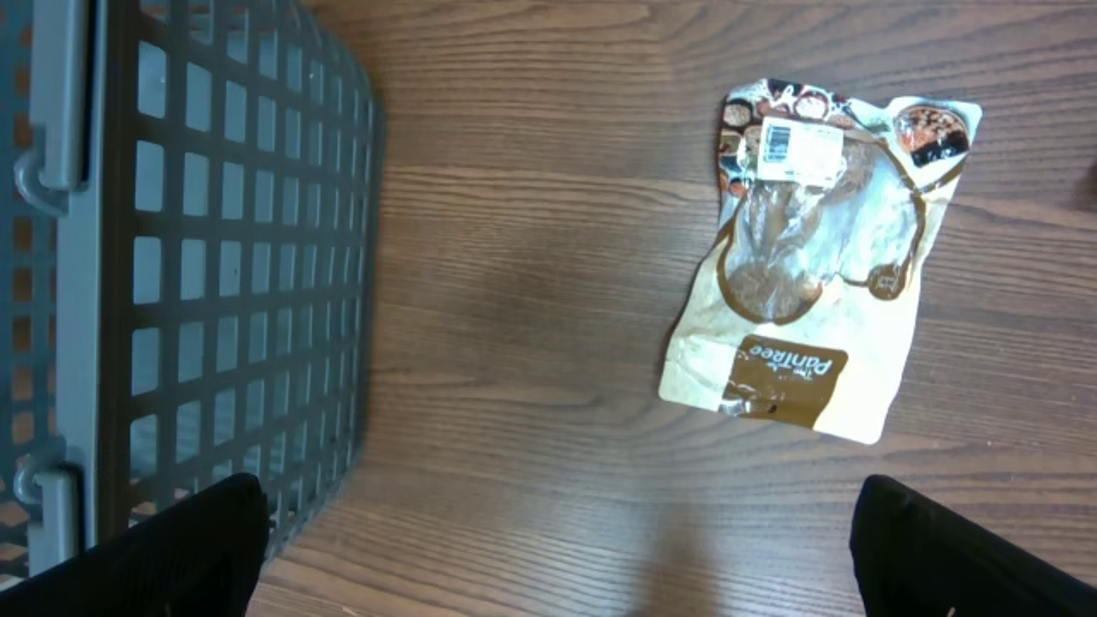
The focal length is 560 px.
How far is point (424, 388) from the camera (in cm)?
45.9
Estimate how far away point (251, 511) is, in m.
0.088
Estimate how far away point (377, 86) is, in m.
0.447
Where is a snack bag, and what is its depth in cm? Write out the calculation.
Pixel: (820, 257)
Opposite edges: (780, 422), (854, 97)
Apparent size = √((854 − 780)² + (422 − 97)²) = 333 px
Actual size ≈ 22.2 cm
Depth = focal length × actual size ÷ apparent size = 560 × 22.2 ÷ 333 = 37.3 cm
